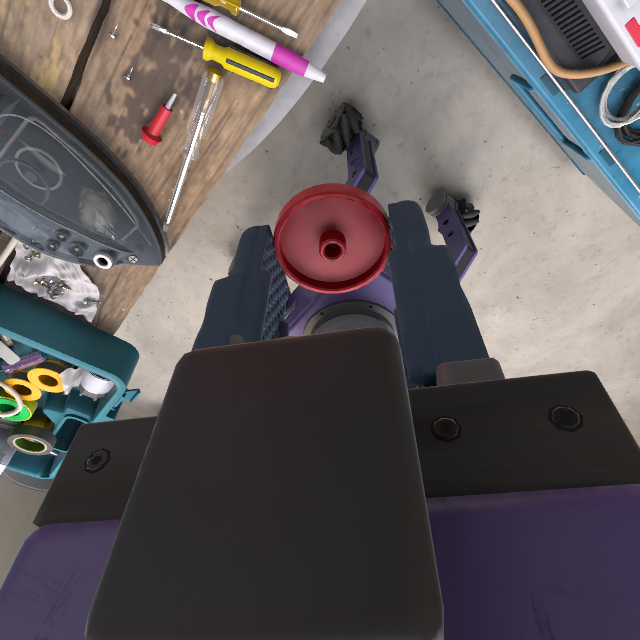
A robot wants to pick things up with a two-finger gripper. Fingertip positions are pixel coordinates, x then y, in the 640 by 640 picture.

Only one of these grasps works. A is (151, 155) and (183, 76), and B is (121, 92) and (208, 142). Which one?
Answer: A

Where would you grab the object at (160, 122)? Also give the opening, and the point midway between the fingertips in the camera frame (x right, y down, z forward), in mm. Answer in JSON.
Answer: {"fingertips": [[140, 152], [187, 73]], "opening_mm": 83, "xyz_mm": [-132, -172, 358]}

